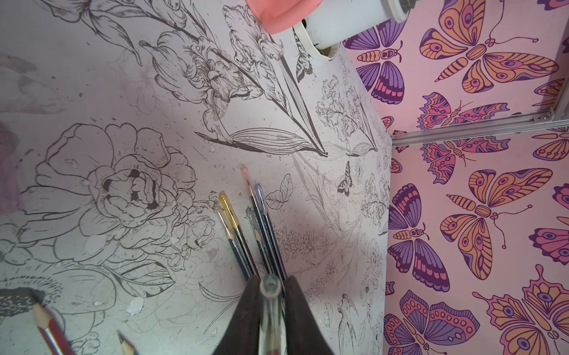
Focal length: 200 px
For this photo, is pixel (237, 60) or pixel (498, 339) closer to the camera? Reply in plain English.

Looks like pixel (237, 60).

I want the one farther from the camera, pixel (212, 99) or pixel (299, 77). Reply in plain English.

Pixel (299, 77), I'd say.

Please tell me the depth of pixel (45, 220) as seen from the camera. Reply in plain English.

About 12.8 cm.

the depth at pixel (386, 245)? Reply in plain English.

Estimated at 66.2 cm.

How far is pixel (92, 167) from where the picture was taken? Reply in plain English.

About 14.6 cm from the camera.

